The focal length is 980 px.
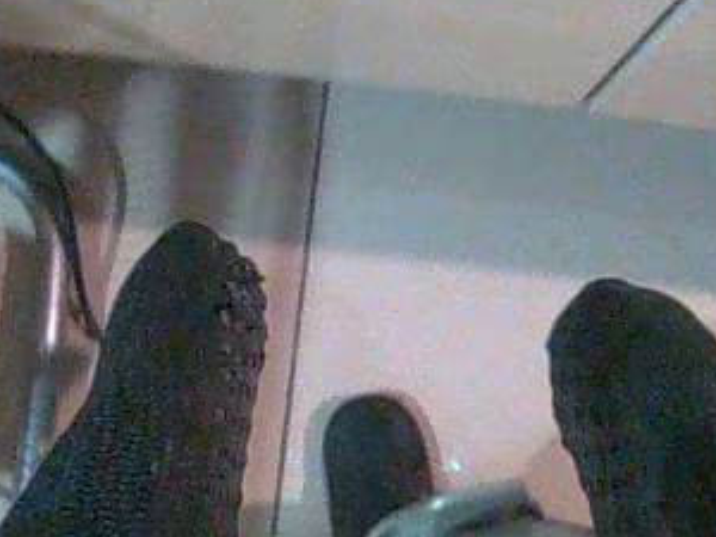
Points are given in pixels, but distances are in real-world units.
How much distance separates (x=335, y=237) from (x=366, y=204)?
3.0 cm

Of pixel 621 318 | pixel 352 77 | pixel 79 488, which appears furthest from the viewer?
pixel 352 77

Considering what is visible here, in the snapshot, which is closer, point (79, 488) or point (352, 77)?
point (79, 488)

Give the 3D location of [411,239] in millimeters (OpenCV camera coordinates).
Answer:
(35, -19, 647)

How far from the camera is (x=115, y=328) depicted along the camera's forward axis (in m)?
0.086

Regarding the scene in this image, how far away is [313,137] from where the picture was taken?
2.124ft

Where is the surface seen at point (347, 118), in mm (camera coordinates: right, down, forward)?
(-8, -100, 650)

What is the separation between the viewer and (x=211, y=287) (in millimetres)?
92

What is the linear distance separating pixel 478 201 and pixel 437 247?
0.040 m

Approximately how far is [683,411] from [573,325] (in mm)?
25

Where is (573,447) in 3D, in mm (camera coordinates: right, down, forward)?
(22, 18, 99)

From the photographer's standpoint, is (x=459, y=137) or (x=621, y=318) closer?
(x=621, y=318)

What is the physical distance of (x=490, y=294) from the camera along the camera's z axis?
25.43 inches

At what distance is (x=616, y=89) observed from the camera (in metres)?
0.517

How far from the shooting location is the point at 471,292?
25.44 inches

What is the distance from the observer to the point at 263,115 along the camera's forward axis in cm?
65.0

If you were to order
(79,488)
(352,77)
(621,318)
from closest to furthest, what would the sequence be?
1. (79,488)
2. (621,318)
3. (352,77)

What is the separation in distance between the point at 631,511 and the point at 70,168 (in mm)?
608

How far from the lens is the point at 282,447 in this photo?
0.640 metres

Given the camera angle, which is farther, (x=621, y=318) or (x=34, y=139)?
(x=34, y=139)

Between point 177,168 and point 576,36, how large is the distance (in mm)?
297

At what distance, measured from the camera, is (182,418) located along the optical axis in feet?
0.236

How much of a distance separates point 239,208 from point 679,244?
0.963 feet
